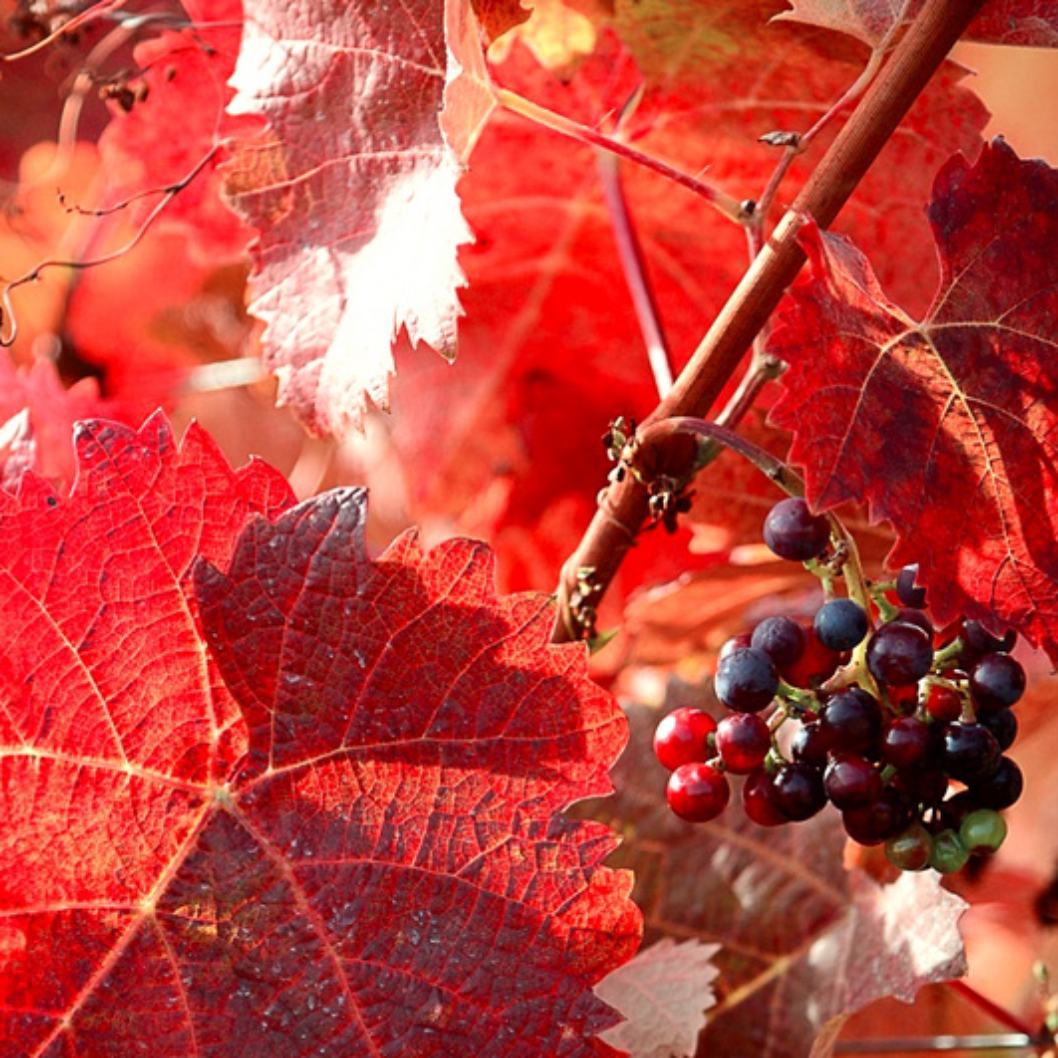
<question>Is the bunch of grapes @ (855, 716) less than 0.28 metres out from the lens?
(A) No
(B) Yes</question>
<answer>A</answer>
<question>Is the leaf stem @ (618, 150) less than 0.9 metres out from the lens?
(A) Yes
(B) No</question>
<answer>A</answer>
<question>Is the thin twig @ (636, 275) less than 1 metre out from the lens?
(A) No
(B) Yes</question>
<answer>B</answer>
